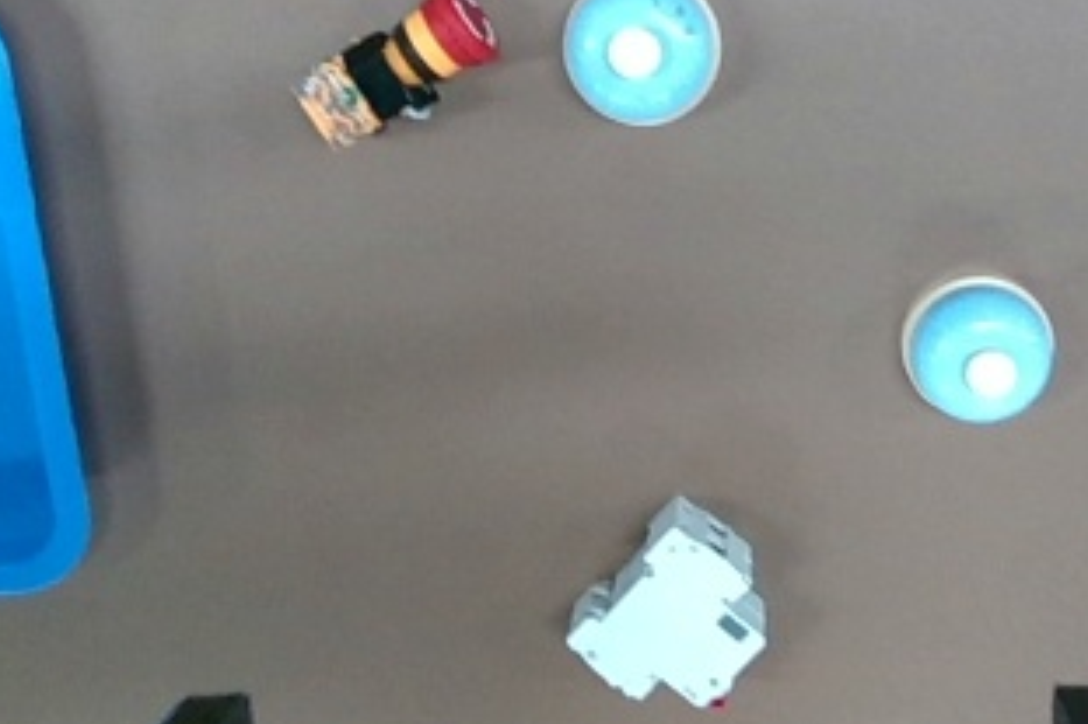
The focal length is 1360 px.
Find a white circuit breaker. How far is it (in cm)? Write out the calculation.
Position in the image: (666, 620)
Opposite edges: (616, 688), (748, 543)
Size in the image = sqrt((748 - 616)**2 + (688 - 543)**2) = 196 px
Real size ~ 8.5 cm
Depth = focal length * real size / size in the image = 1360 * 8.5 / 196 = 59.0 cm
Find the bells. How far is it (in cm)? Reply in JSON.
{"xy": [645, 47], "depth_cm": 52.5}
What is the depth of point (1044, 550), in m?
0.608
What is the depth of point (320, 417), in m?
0.597
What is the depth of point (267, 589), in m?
0.615
